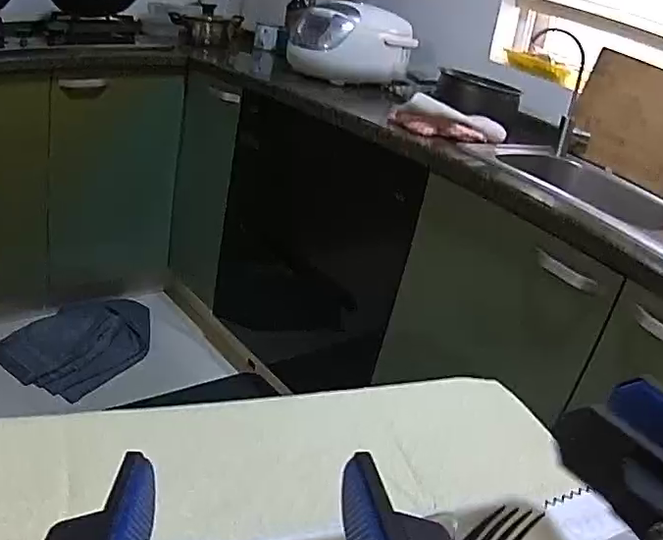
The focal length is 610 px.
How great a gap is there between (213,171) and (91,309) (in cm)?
59.3

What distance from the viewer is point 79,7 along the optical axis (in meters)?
1.531

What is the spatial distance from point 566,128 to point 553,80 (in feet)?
0.752

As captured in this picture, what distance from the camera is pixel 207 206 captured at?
1657 millimetres

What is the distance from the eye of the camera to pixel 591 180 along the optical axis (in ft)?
3.978

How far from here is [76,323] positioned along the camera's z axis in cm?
167.5

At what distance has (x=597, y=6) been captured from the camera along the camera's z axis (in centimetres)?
133.3

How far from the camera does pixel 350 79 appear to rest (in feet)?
4.728

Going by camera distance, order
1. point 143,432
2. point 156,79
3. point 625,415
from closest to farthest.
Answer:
point 625,415 → point 143,432 → point 156,79

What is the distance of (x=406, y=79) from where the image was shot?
1599mm

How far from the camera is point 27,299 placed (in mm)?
1620

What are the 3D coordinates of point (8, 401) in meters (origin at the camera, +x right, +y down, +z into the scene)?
(-0.806, 0.322, 1.333)

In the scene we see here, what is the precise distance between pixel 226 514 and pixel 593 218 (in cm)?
74.2

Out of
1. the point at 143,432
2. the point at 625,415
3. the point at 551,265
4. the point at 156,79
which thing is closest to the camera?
the point at 625,415

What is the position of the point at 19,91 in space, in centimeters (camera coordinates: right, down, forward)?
(-76.3, -46.5, 132.2)

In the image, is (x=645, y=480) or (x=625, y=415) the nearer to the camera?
(x=645, y=480)

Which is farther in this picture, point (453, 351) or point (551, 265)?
point (453, 351)

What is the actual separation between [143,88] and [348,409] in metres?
1.344

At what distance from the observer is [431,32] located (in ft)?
5.443

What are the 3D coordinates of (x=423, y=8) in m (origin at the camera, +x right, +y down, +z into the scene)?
(0.289, -0.774, 1.664)

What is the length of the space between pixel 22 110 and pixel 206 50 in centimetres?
60.4

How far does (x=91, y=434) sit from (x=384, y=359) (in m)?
0.883

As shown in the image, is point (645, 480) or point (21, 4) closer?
point (645, 480)
